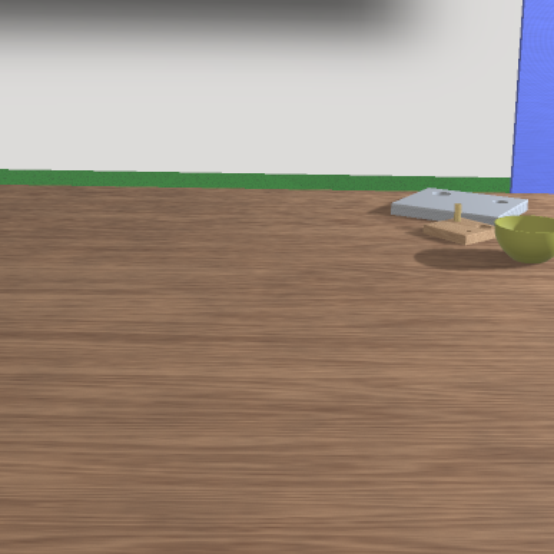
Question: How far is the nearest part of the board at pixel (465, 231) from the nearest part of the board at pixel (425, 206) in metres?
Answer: 0.011 m.

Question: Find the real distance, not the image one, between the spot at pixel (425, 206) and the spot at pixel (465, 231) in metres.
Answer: 0.126 m.

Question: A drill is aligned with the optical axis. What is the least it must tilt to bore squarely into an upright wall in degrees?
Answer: 17 degrees.

